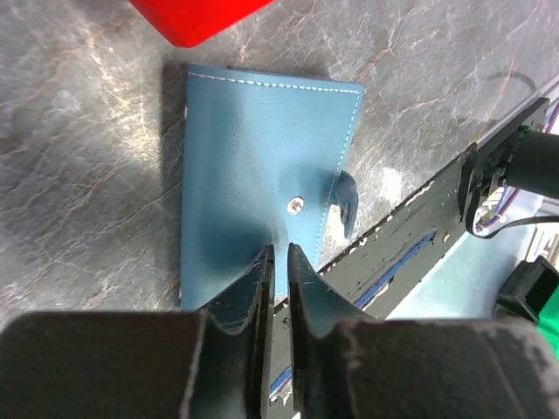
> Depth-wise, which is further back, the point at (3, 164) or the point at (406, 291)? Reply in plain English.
That's the point at (406, 291).
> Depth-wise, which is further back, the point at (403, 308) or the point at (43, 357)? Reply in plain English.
That's the point at (403, 308).
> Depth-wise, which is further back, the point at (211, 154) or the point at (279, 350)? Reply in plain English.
That's the point at (279, 350).
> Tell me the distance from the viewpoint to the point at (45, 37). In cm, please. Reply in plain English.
It's 8.8cm away.
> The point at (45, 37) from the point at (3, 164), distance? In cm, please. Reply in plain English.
Straight line: 3.6cm.
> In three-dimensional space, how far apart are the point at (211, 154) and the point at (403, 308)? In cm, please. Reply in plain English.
approx 29.6cm
